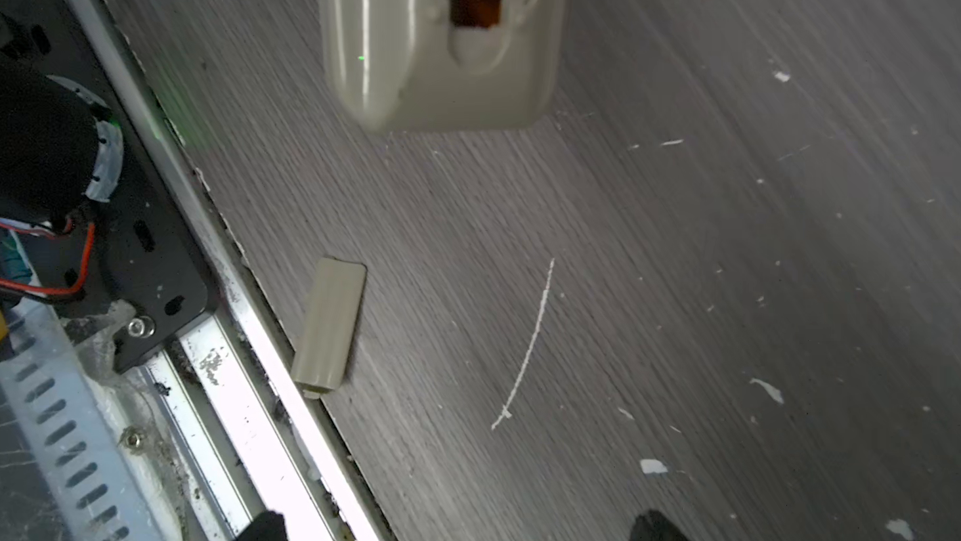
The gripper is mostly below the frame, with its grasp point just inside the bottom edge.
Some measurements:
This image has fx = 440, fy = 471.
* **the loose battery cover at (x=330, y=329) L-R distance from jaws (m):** 0.060 to the left
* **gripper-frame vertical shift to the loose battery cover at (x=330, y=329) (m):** 0.027 down
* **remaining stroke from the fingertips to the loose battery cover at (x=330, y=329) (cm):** 11.7
